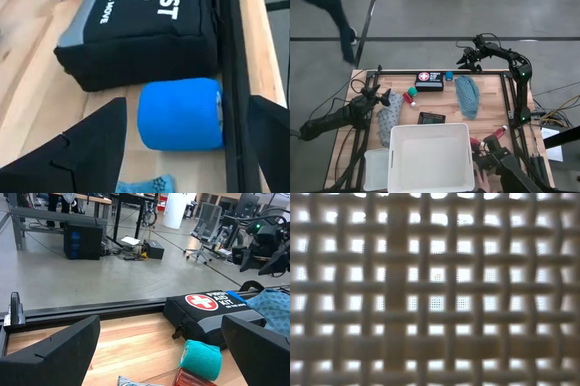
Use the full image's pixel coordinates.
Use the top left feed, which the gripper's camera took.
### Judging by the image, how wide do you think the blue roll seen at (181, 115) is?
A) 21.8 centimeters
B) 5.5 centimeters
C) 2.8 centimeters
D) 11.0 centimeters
B

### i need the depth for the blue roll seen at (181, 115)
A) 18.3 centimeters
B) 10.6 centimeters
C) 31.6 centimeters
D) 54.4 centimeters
A

